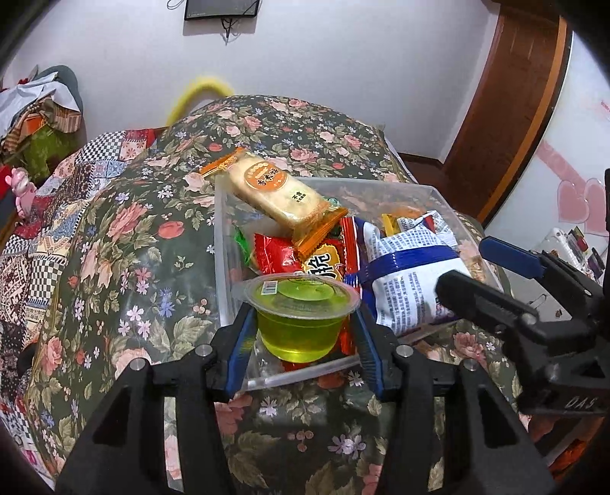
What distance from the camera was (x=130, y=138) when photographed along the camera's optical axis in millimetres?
630

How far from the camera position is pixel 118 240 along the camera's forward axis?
20.2cm

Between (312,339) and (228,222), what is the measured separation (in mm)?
105

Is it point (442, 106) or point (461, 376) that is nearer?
point (461, 376)

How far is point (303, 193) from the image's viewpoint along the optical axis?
0.16m

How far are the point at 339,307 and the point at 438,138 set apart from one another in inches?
93.61

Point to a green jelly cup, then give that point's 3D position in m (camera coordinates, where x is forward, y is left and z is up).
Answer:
[299, 324], at (0.098, 0.002, -0.034)

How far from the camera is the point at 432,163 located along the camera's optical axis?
2032mm

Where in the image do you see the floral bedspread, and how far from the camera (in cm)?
[126, 236], 20.4 cm

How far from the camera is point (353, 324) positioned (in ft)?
0.34

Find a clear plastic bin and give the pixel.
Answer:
(225, 243)

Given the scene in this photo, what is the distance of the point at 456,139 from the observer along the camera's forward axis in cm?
172.0

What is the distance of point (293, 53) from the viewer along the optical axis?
105.1 centimetres

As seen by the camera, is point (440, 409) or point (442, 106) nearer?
point (440, 409)

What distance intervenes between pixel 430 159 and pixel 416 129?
0.43 metres

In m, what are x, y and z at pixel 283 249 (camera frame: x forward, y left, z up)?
(0.148, 0.014, -0.002)

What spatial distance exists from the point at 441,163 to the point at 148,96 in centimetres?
255.0

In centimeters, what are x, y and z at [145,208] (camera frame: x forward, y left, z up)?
(23.2, 19.3, 4.6)

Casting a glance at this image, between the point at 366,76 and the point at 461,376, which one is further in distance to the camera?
the point at 366,76

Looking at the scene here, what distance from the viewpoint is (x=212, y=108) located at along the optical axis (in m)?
0.53

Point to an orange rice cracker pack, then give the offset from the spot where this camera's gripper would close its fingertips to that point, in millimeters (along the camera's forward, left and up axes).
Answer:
(275,190), offset (26, 21, 73)
